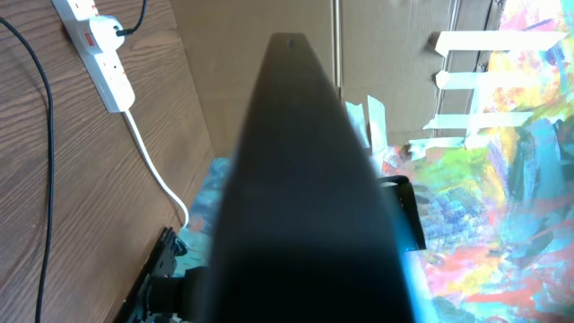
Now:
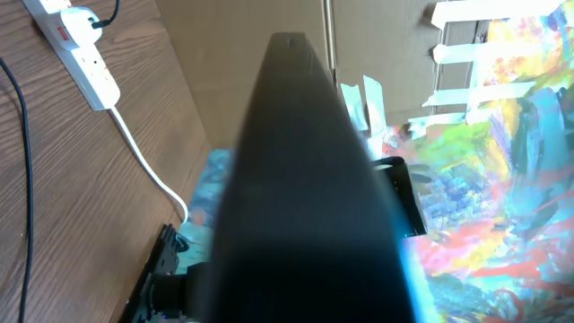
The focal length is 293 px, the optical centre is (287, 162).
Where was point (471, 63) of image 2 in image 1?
[472, 90]
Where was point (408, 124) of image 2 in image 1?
[409, 145]
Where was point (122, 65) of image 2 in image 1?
[138, 71]
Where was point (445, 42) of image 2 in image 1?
[447, 69]
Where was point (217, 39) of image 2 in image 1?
[229, 51]
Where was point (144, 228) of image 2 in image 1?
[146, 229]
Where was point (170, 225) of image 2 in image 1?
[171, 228]
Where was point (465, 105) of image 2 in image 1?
[464, 130]
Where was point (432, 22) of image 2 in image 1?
[436, 49]
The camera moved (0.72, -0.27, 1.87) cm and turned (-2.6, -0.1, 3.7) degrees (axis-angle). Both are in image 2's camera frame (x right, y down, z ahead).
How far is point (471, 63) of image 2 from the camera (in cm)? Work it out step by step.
Match in image 1: (472, 90)
Lens distortion: small
With the camera's turn undone = (472, 90) rotated by (2.6, 0.1, -3.7) degrees = (470, 64)
Parallax in x = 470 − 471 = -1 px, too small to triangulate
Depth ≈ 83.2 cm
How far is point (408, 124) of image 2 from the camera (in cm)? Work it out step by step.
Match in image 1: (409, 145)
Lens distortion: small
With the camera's turn undone = (409, 145) rotated by (2.6, 0.1, -3.7) degrees = (408, 124)
Parallax in x = 408 − 408 = 0 px, too small to triangulate
Depth ≈ 94.8 cm
